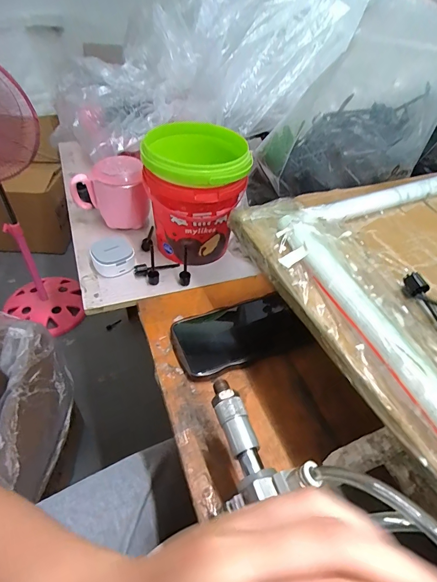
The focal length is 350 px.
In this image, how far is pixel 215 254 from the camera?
19.65 inches

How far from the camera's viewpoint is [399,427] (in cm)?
21.1

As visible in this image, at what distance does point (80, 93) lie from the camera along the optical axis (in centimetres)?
56.5

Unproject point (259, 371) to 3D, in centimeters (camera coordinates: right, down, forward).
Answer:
(4.5, 8.8, 38.0)

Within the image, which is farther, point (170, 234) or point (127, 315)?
point (127, 315)

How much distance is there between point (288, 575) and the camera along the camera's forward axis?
0.382 feet

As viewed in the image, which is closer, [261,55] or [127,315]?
[261,55]

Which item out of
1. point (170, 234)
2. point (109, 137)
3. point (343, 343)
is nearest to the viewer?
point (343, 343)

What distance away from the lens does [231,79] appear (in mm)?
486

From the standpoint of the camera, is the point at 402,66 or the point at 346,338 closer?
the point at 346,338

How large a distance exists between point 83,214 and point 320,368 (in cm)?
42.6

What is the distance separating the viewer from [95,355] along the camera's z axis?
1.24 meters

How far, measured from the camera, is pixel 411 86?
19.88 inches

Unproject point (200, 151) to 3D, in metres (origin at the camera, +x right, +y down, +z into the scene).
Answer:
(-0.024, -0.191, 0.479)

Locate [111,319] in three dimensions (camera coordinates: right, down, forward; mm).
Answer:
(-386, 101, 1257)

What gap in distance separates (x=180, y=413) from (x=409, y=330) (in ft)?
0.72

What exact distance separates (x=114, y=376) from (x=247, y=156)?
3.232 ft

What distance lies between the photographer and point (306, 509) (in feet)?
0.45

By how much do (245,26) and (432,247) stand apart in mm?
375

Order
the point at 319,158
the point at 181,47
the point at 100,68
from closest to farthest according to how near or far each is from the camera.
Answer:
the point at 319,158 → the point at 181,47 → the point at 100,68

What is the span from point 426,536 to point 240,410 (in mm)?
135

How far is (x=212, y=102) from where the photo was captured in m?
0.53

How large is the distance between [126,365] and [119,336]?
4.51 inches
